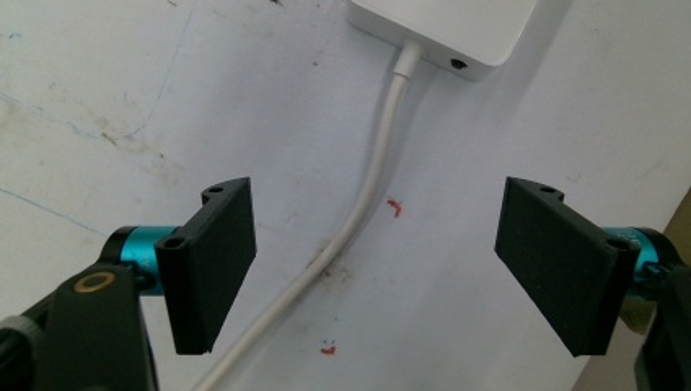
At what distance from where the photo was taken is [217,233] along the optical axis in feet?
0.277

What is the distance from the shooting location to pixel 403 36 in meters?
0.179

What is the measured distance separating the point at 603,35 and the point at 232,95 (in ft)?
0.684

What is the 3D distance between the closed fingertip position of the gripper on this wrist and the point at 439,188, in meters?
0.101

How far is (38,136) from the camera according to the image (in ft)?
0.689

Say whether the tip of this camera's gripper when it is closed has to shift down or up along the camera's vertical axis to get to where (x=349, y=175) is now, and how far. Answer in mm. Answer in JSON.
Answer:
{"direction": "up", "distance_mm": 19}

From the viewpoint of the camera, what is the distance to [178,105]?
0.205m

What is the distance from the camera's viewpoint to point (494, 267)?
0.679 feet

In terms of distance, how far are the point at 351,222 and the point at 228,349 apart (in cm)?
11.1

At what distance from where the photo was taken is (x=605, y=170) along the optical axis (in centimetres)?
19.9

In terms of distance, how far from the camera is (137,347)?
0.168 ft

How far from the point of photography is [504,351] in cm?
21.2

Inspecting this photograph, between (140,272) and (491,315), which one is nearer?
(140,272)

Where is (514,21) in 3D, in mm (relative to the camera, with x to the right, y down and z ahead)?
(79, -82, 166)

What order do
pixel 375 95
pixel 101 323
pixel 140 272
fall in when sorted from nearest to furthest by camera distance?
pixel 101 323 → pixel 140 272 → pixel 375 95

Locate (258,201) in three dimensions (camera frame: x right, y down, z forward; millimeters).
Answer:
(-52, 3, 209)

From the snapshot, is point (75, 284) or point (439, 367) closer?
point (75, 284)

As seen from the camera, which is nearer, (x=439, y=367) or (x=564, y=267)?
(x=564, y=267)

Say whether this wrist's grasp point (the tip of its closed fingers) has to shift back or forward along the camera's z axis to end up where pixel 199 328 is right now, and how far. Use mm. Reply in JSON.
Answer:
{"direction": "back", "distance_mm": 38}

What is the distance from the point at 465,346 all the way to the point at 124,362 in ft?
0.672

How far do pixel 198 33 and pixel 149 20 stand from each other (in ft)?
0.096

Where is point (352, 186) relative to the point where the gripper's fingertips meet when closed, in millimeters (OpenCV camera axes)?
(-6, -13, 92)

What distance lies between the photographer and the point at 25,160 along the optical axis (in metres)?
0.212

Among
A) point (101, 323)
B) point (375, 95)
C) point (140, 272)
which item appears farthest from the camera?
point (375, 95)

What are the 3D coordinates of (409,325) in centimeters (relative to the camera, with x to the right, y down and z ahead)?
(3.9, 7.8, 21.3)

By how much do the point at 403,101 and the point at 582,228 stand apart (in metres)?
0.138

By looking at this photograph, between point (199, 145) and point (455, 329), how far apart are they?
18.7cm
